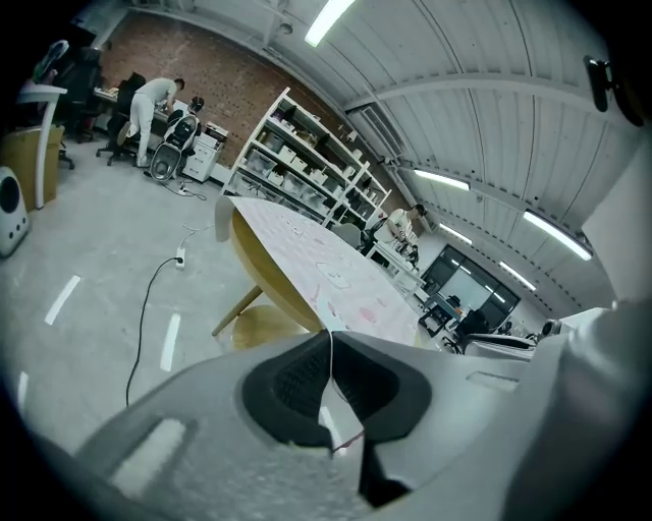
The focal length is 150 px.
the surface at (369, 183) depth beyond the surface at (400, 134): 0.86 m
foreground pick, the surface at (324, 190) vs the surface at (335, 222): the surface at (324, 190)
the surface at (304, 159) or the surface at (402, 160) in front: the surface at (304, 159)
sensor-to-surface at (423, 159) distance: 2.68 m
